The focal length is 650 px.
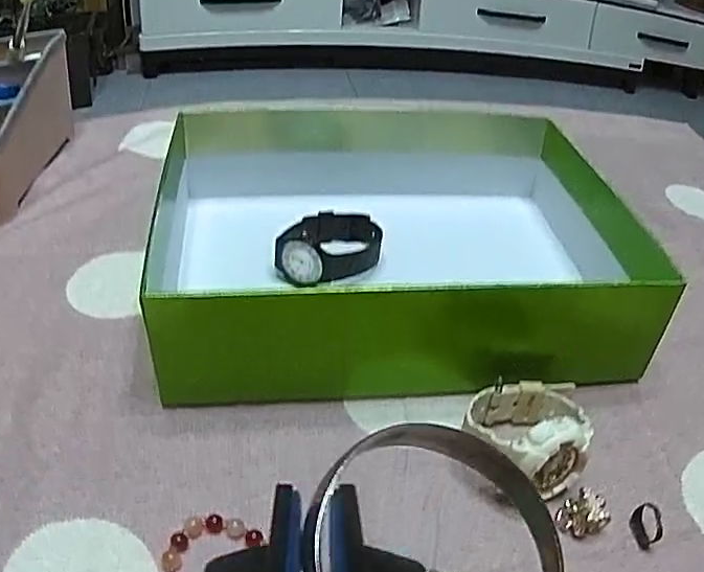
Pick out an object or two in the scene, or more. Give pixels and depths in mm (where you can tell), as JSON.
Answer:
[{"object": "gold charm", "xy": [584, 513], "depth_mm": 269}, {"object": "thin silver bangle", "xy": [521, 503]}, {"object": "open green box", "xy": [416, 325], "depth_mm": 299}, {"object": "black watch", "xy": [327, 249]}, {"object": "cream watch", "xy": [531, 430]}, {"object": "red bead bracelet", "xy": [197, 540]}]

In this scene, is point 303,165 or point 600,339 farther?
point 303,165

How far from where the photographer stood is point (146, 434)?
300 mm

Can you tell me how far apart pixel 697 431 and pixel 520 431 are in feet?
0.370

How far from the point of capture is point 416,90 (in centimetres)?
185.5

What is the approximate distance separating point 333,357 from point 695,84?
8.007 ft

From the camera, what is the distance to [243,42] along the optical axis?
1808 mm

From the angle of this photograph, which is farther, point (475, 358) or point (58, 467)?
point (475, 358)

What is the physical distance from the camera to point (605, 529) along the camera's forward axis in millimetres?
275

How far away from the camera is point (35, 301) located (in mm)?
370

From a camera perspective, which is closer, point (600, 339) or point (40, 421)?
point (40, 421)

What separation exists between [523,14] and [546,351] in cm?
185.0

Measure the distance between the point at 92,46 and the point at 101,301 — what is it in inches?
63.03

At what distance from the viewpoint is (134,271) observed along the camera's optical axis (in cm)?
40.0

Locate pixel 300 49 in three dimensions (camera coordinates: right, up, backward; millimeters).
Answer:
(-150, 737, -1902)

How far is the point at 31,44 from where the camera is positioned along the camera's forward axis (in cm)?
50.1

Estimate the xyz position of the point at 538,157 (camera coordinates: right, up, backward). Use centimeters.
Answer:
(14.5, 10.1, -48.1)

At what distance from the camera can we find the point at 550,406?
0.314 m
